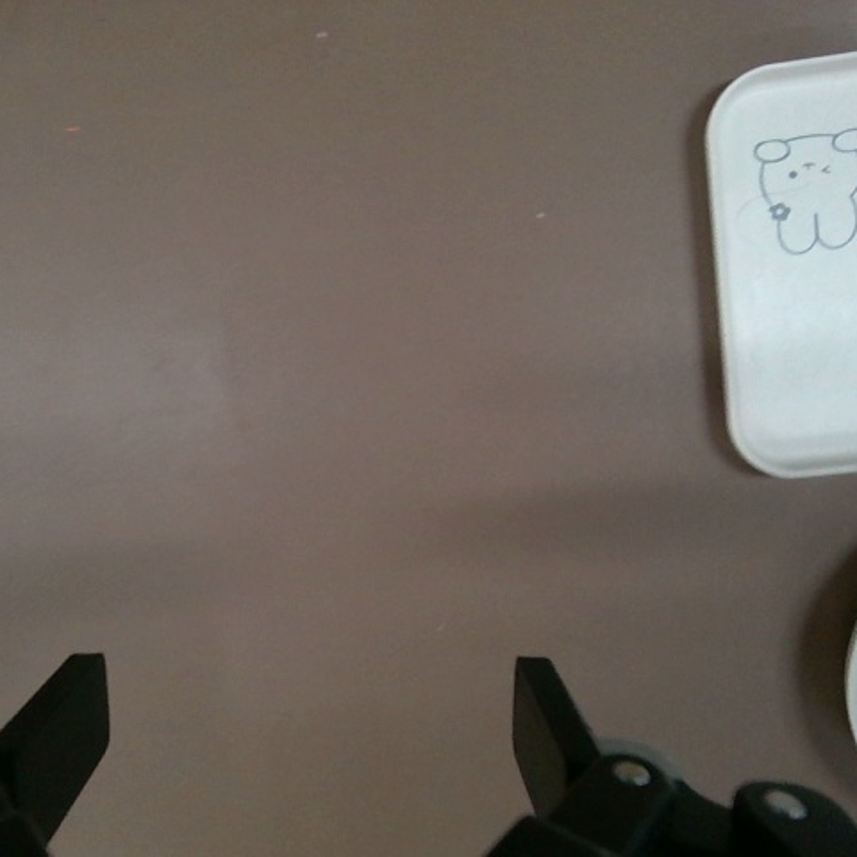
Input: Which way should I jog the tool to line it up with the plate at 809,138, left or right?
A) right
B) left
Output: A) right
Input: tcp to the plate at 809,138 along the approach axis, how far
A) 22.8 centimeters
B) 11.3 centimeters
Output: A) 22.8 centimeters
